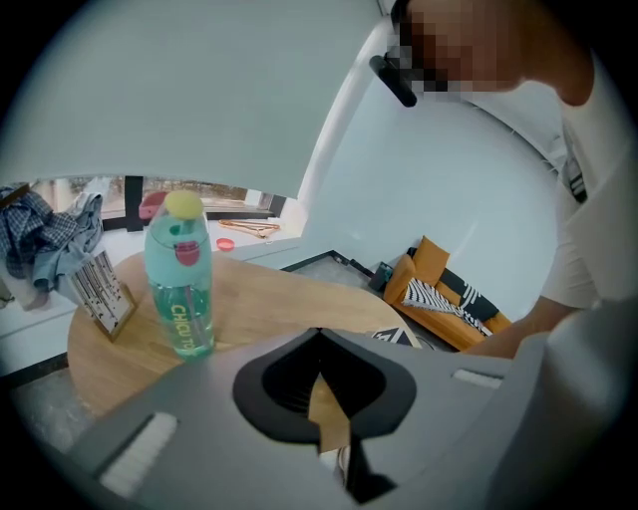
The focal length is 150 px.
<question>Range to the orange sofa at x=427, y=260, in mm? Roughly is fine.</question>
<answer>1437 millimetres</answer>
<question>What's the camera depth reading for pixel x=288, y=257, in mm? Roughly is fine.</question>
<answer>1158 millimetres</answer>
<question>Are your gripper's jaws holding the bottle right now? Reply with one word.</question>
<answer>No</answer>
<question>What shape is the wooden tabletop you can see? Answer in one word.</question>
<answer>Round</answer>
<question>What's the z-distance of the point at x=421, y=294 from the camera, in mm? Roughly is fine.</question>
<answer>1156 millimetres</answer>
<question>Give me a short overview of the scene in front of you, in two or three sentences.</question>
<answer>A wooden table stands in a bright room with pale walls, and it holds a teal bottle with a yellow top and a small upright sign or frame. Clothes are piled by the window on the left, and an orange sofa with cushions is in the background. A person in a white top, whose face is blurred out, is leaning in on the right.</answer>
